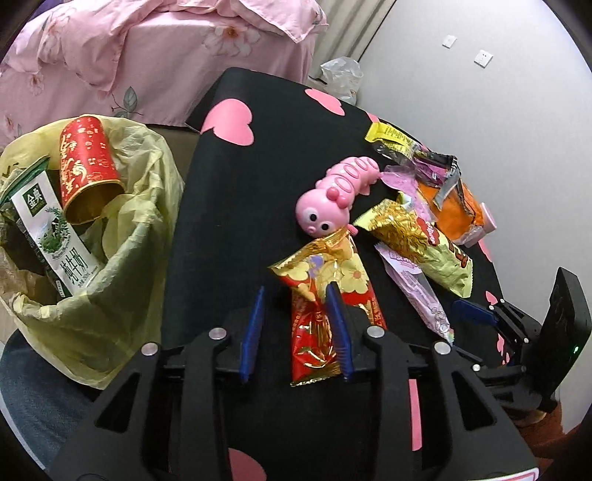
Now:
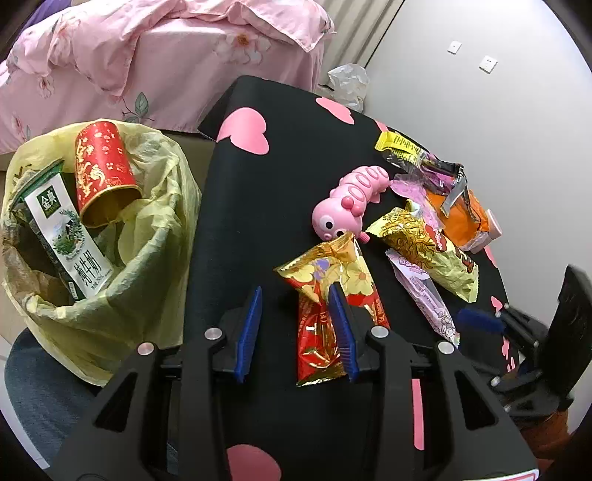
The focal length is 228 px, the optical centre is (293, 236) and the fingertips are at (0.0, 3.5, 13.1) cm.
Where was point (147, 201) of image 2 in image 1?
[129, 196]
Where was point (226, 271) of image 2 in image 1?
[205, 266]
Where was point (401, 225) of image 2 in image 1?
[391, 218]
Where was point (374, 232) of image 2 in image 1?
[362, 225]
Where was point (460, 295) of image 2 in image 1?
[453, 290]
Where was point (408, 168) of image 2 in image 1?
[400, 160]
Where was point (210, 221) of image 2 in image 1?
[190, 215]
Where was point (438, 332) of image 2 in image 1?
[431, 328]
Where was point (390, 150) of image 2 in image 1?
[381, 141]
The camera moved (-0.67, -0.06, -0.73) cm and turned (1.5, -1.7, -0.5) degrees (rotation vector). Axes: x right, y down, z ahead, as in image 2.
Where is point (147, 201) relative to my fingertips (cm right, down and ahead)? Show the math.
Match in image 1: (129, 196)
Lens distortion: too large to triangulate
Depth by eye: about 17.2 cm
Right of the camera: about -13.1 cm
Down from the camera: about -3.1 cm
From the fingertips = (right, down, depth) - fingertips = (-13.1, -3.1, 17.2) - (0.0, 3.5, 13.1) = (-13.1, -6.6, 4.1) cm
Between the fingers? no
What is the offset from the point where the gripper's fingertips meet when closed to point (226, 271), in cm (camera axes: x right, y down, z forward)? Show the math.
Match in image 1: (205, 266)
Lens distortion: too large to triangulate
Depth by eye: about 12.7 cm
Right of the camera: about -3.9 cm
Down from the camera: about 2.0 cm
From the fingertips = (right, down, depth) - fingertips = (-3.9, 2.0, 12.7) - (0.0, 3.5, 13.1) = (-3.9, -1.5, -0.4) cm
Between the fingers? maybe
